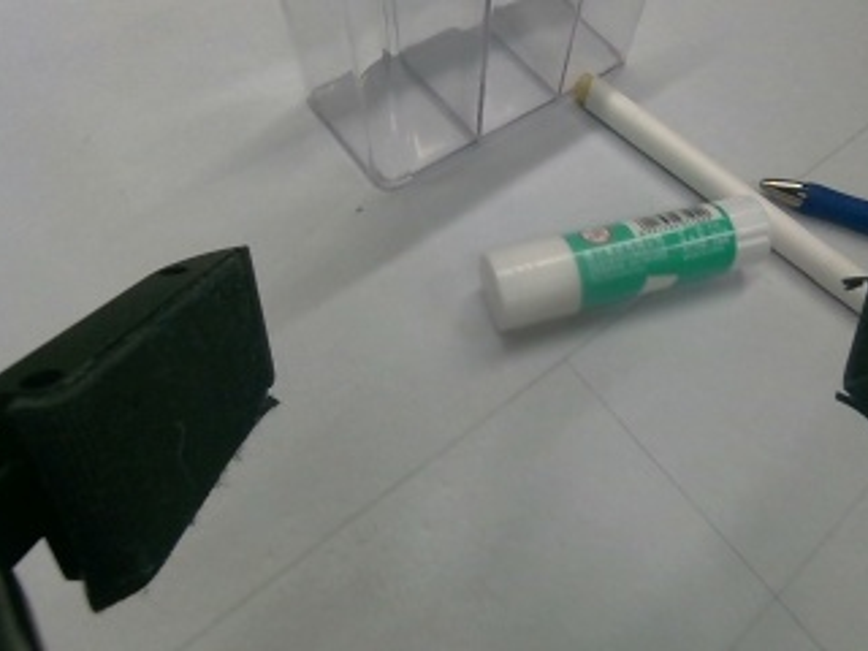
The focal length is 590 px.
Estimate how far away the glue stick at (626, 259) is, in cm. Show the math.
True span ~ 2.3 cm
Edges: (616, 224), (636, 294)
Apparent span = sqrt((636 - 616)**2 + (294 - 224)**2) = 73 px
Distance from the camera = focal length * true span / apparent span = 590 * 2.3 / 73 = 18.6 cm
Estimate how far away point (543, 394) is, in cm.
18.6
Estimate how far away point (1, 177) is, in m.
0.198
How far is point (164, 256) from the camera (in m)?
0.192
